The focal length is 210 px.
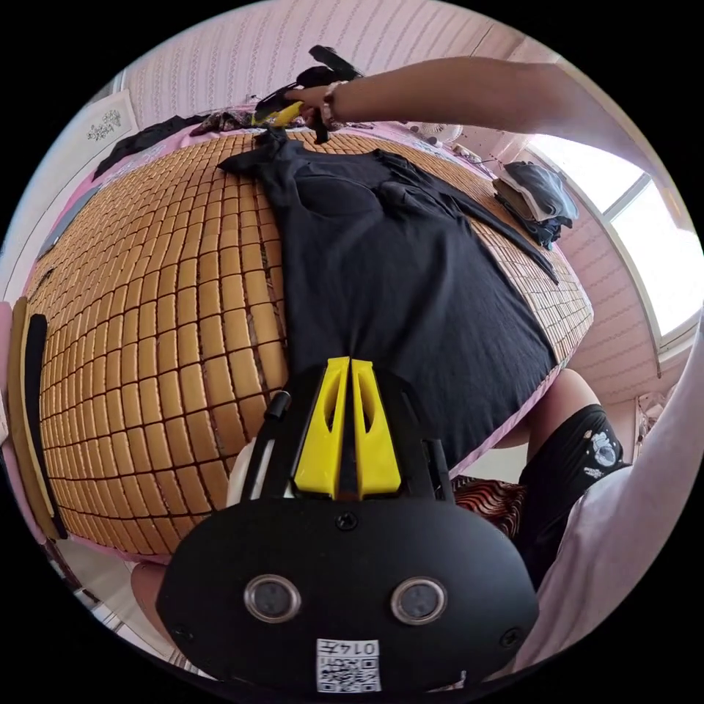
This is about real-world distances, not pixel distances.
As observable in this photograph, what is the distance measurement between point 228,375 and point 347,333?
0.11 m

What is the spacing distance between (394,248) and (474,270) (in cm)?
12.8

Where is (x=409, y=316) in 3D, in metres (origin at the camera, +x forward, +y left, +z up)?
(0.196, -0.052, 0.041)

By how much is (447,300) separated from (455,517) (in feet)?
0.71

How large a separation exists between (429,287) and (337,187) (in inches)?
7.67

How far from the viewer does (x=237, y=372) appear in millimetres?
153

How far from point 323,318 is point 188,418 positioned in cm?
14.5

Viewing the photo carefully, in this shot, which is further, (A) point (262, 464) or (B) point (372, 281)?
(B) point (372, 281)

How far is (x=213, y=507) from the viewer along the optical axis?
114mm

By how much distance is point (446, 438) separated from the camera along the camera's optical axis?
0.17m

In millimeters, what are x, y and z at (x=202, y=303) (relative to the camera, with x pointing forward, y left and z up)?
(161, 146, 53)

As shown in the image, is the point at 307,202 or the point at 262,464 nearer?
the point at 262,464

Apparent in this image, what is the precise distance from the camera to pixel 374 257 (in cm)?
21.4

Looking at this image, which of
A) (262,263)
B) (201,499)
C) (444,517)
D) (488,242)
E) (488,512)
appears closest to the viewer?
(444,517)

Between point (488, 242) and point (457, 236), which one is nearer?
point (457, 236)

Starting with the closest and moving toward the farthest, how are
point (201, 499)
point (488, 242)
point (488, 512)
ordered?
1. point (201, 499)
2. point (488, 512)
3. point (488, 242)

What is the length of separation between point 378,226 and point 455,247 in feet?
0.40

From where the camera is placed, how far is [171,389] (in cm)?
13.4

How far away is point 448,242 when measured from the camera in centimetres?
25.8

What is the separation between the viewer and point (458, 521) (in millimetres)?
43

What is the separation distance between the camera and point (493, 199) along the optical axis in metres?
0.52

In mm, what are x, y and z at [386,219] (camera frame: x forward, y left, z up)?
(244, -42, 190)

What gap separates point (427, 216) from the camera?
26.7cm
